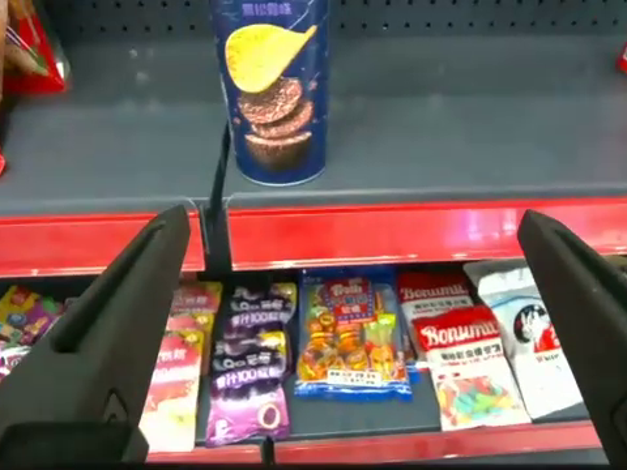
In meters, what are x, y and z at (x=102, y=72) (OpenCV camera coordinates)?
(-0.211, -0.163, 0.434)

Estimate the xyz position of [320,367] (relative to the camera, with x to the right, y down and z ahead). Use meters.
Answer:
(0.011, 0.190, 0.607)

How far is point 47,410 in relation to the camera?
2.60 inches

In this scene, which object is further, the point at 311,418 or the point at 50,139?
the point at 311,418

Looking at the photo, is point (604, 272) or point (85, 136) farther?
point (85, 136)

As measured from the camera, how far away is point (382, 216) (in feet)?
0.914

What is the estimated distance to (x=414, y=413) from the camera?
0.589 meters

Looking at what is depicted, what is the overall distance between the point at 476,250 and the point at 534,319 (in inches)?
17.34

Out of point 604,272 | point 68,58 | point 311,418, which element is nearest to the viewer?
point 604,272

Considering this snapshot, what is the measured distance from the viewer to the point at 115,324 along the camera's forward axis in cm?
8.4

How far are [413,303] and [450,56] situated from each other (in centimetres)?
38.8

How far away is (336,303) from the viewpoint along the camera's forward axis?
67.9 cm

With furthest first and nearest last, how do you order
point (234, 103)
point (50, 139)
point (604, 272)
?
point (50, 139)
point (234, 103)
point (604, 272)

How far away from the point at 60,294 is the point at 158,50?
1.559ft

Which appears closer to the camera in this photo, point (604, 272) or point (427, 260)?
point (604, 272)

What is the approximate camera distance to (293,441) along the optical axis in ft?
1.861

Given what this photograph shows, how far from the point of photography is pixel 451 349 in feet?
2.031

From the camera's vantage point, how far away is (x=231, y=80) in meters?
0.250

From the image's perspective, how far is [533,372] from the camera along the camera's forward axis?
607mm

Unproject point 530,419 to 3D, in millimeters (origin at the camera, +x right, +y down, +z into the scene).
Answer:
(308, 262, 588)

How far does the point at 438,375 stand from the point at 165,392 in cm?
38.6

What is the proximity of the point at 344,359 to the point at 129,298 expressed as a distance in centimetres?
55.7
